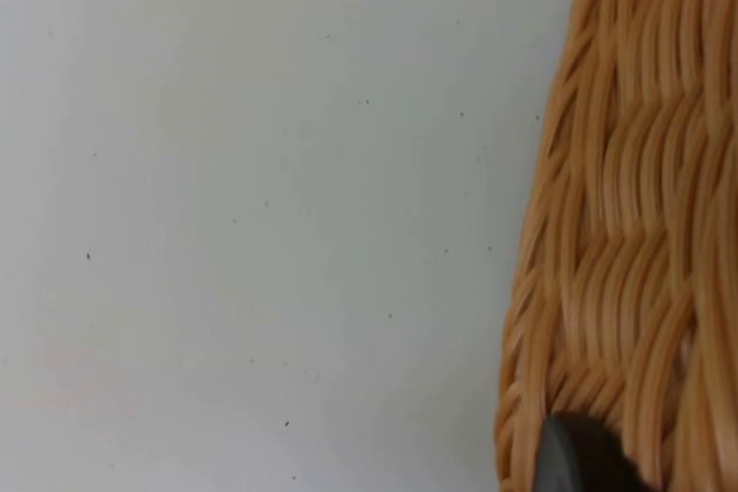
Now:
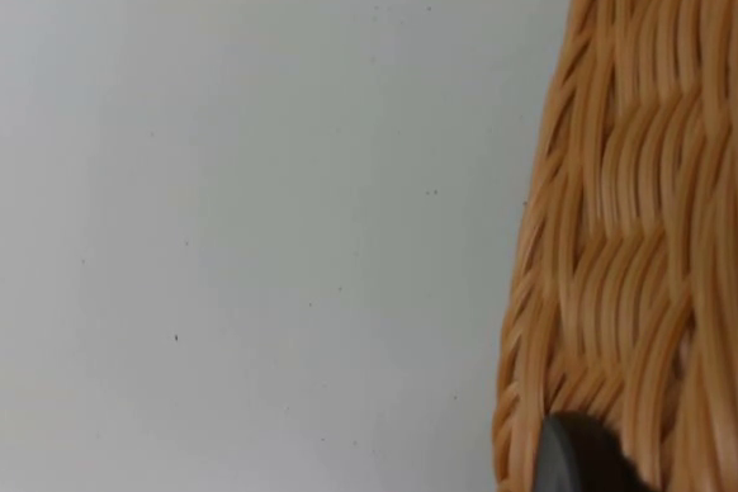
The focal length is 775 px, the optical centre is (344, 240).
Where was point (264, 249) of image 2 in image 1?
[179, 158]
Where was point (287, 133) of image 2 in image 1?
[200, 32]
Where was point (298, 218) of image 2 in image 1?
[216, 125]
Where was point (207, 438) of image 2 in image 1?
[124, 359]
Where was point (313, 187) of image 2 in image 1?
[232, 91]
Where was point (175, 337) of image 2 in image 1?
[84, 254]
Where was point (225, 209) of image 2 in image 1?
[133, 115]
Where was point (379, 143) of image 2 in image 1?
[303, 45]
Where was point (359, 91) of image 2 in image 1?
out of view
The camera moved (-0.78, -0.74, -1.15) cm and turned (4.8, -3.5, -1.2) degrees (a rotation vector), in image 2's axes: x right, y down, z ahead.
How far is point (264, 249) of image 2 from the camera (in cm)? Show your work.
Same point in image 1: (179, 158)
Lens distortion: small
Without the rotation = (179, 158) rotated by (-4.8, 3.5, 1.2) degrees = (230, 221)
Disparity in x = 230 - 264 = -34 px
Pixels from centre = 230 - 344 = -114 px
Depth = (focal length × move right - pixels from centre × move ahead) / disparity = (775 × (-0.78) - (-114) × (-1.15)) / (-34) = (-604.5 - 131.1) / (-34) = -735.6 / (-34) = 21.6 cm
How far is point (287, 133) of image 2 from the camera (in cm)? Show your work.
Same point in image 1: (200, 32)
Lens distortion: small
Without the rotation = (200, 32) rotated by (-4.8, 3.5, 1.2) degrees = (254, 99)
Disparity in y = 99 - 133 = -34 px
Pixels from centre = 99 - 240 = -141 px
Depth = (focal length × move down - pixels from centre × move ahead) / disparity = (775 × (-0.74) - (-141) × (-1.15)) / (-34) = (-573.5 - 162.15) / (-34) = -735.65 / (-34) = 21.6 cm
